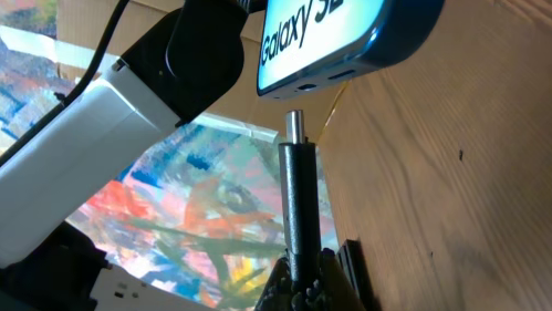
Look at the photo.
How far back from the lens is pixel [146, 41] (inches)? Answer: Approximately 8.4 in.
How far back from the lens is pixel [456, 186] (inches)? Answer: Approximately 15.7 in.
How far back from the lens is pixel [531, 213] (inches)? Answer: Approximately 11.9 in.
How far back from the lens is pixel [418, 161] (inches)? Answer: Approximately 18.9 in.
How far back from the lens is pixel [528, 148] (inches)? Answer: Approximately 12.6 in.
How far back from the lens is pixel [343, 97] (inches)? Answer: Approximately 31.9 in.
